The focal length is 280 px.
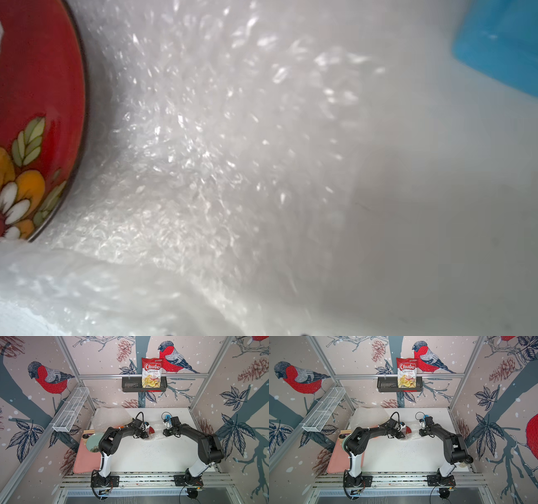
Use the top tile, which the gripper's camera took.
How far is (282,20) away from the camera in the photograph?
148 millimetres

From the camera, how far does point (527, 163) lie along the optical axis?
5.73 inches

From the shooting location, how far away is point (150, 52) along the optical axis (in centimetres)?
14.6

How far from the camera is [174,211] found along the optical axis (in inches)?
5.46

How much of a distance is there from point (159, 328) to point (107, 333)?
0.093 ft

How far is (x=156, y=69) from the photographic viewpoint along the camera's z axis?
0.145 meters

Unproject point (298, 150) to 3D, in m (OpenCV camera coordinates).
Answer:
(0.014, -0.007, 0.143)

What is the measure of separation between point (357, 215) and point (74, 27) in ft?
0.537

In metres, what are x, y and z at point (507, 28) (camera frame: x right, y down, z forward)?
(0.091, -0.050, 0.125)

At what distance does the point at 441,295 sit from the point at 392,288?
23 mm

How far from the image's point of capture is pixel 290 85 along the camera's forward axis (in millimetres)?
145

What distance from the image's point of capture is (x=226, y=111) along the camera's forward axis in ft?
0.470

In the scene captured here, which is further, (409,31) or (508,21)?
(409,31)

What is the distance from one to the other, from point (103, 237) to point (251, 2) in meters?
0.138

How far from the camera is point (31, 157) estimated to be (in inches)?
5.04

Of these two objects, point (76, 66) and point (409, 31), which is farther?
point (409, 31)

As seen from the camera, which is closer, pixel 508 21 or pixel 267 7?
pixel 508 21

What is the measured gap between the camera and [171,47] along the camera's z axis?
146 mm

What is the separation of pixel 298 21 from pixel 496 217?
0.129 m

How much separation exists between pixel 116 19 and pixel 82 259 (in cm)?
12.1

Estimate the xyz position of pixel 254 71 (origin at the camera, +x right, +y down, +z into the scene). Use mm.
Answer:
(-8, -45, 145)
